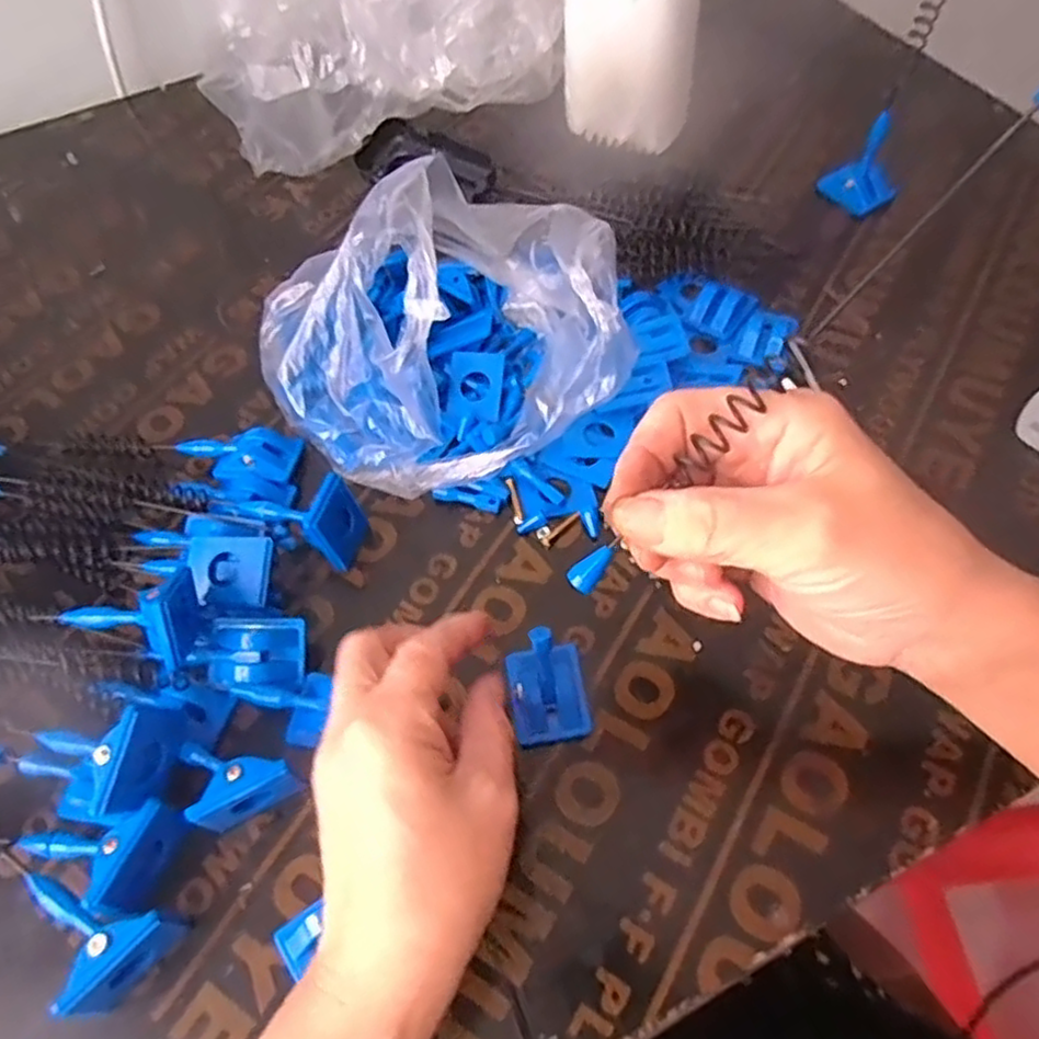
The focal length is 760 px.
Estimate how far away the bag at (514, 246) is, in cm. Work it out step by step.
Opposite edges: (332, 468), (588, 212)
True size ≈ 19.9 cm
Size in pixels = √((588 − 332)² + (468 − 212)²) = 362 px
Depth = focal length × true size / size in pixels = 760 × 19.9 / 362 = 41.8 cm
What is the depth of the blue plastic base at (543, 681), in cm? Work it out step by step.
Opposite edges: (534, 628), (556, 743)
True size ≈ 5.4 cm
Size in pixels = √((556 − 534)² + (743 − 628)²) = 117 px
Depth = focal length × true size / size in pixels = 760 × 5.4 / 117 = 35.1 cm
